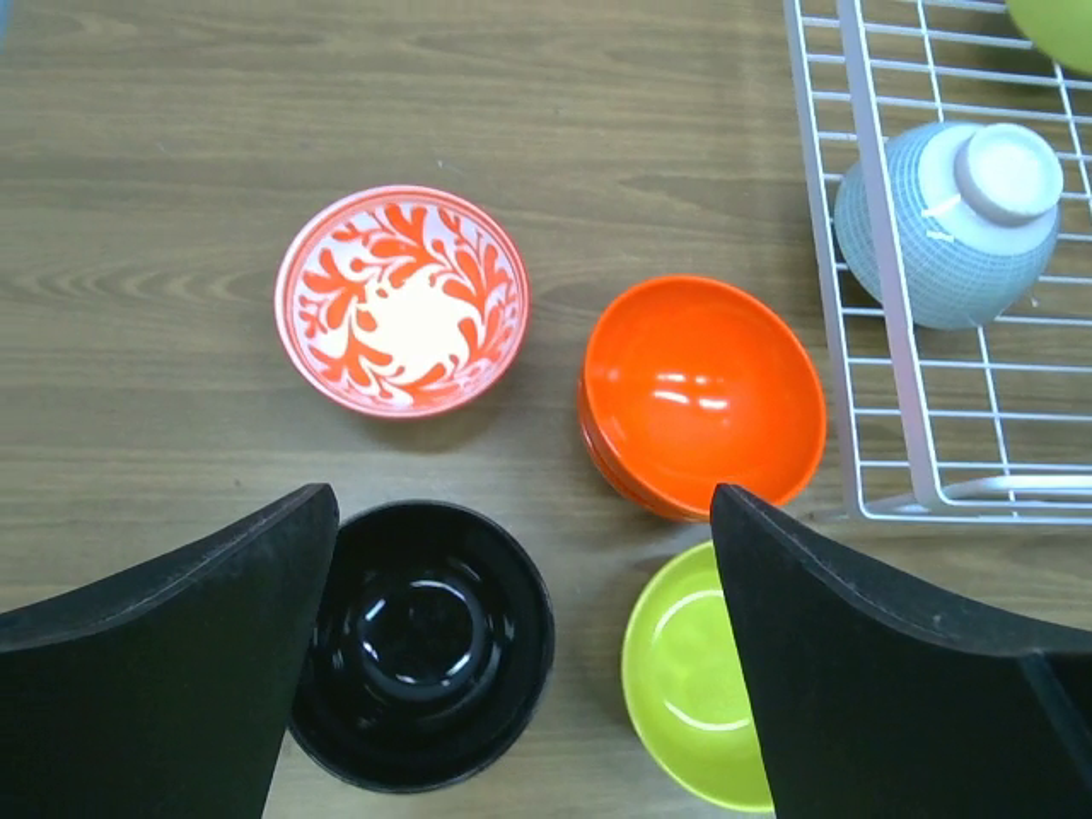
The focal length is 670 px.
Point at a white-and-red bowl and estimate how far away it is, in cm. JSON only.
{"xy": [403, 302], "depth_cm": 34.7}
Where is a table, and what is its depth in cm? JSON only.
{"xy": [154, 205], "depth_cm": 36.3}
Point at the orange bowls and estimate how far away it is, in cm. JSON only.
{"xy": [700, 398], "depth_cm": 31.8}
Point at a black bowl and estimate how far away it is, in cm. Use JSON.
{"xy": [422, 640], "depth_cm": 30.6}
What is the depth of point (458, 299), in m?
0.35
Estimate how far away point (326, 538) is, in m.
0.14
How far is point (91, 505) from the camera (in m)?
0.32
